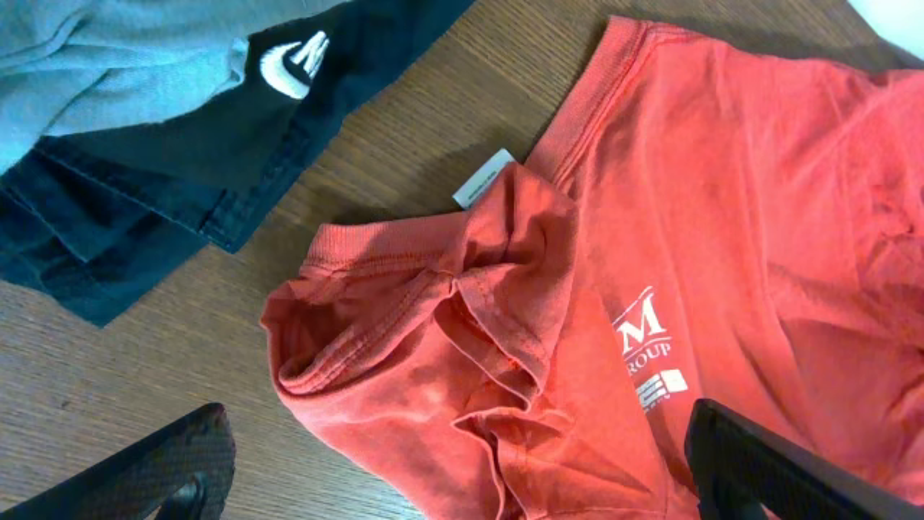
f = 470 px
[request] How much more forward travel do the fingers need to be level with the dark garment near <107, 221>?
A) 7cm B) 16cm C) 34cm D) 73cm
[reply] A) 7cm
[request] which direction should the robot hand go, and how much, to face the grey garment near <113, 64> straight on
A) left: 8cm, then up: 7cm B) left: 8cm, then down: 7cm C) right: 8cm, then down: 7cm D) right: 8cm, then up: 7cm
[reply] A) left: 8cm, then up: 7cm
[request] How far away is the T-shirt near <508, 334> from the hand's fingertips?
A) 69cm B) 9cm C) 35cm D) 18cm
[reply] B) 9cm
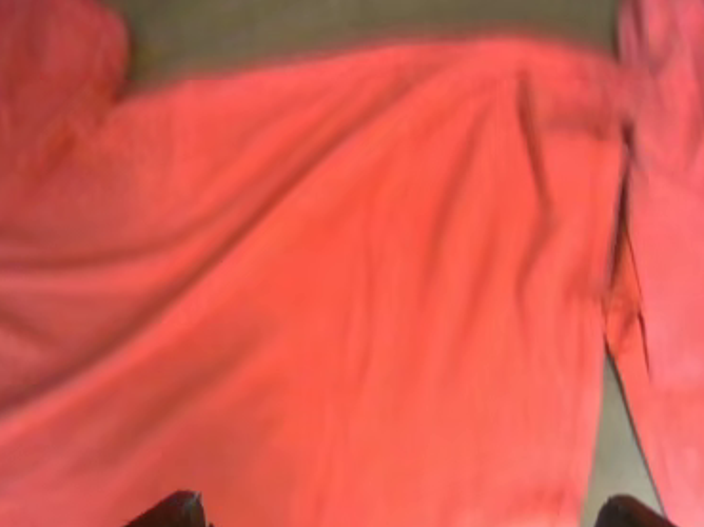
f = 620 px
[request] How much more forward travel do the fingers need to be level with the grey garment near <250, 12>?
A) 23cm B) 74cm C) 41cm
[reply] C) 41cm
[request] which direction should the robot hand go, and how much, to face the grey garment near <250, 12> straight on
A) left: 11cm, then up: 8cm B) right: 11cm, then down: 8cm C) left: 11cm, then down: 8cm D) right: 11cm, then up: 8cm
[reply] A) left: 11cm, then up: 8cm
